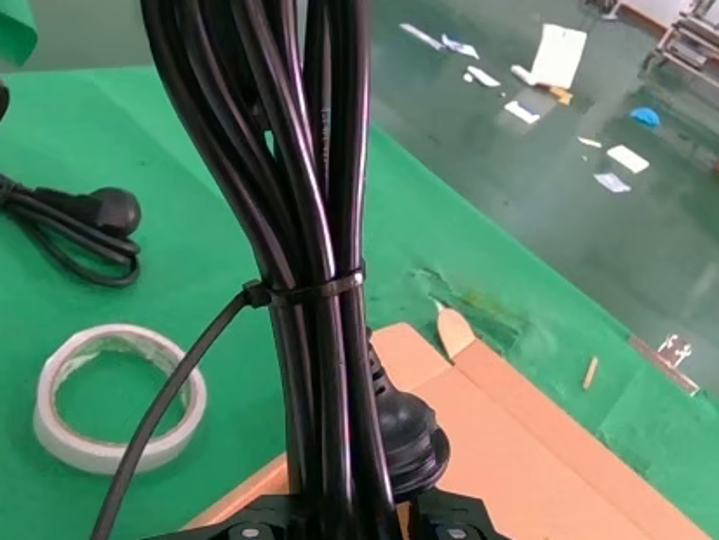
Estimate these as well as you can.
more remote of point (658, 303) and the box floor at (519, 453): Point (658, 303).
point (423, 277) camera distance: 61.1cm.
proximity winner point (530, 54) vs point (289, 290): Point (289, 290).
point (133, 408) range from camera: 38.8cm.
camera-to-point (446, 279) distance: 62.6cm.
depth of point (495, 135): 326.1cm.
